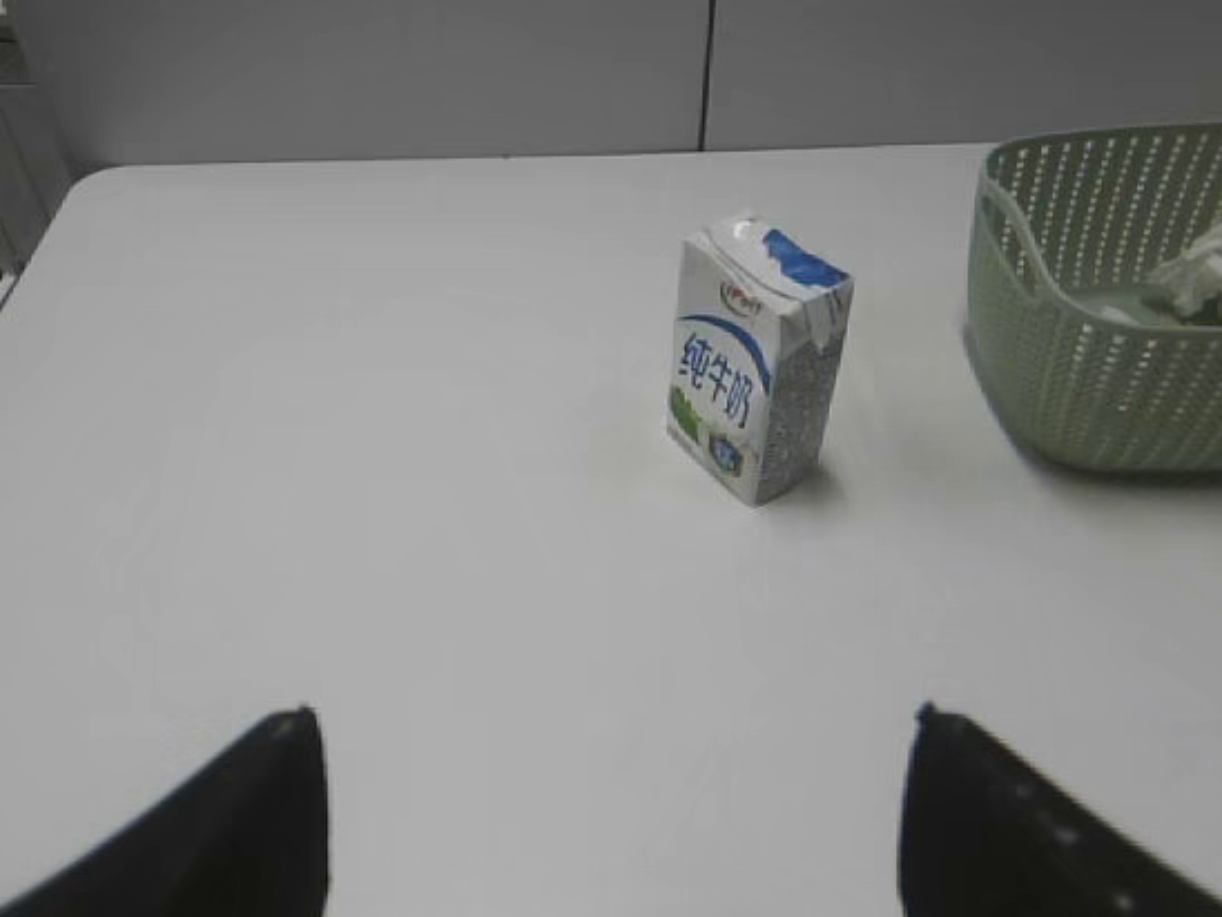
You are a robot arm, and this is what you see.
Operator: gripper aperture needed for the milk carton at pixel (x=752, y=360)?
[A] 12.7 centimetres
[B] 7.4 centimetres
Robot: [B] 7.4 centimetres
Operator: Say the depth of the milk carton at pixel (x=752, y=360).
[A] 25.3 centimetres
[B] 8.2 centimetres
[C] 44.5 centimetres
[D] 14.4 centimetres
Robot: [C] 44.5 centimetres
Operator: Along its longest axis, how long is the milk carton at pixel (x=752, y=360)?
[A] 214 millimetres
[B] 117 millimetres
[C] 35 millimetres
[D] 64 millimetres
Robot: [B] 117 millimetres
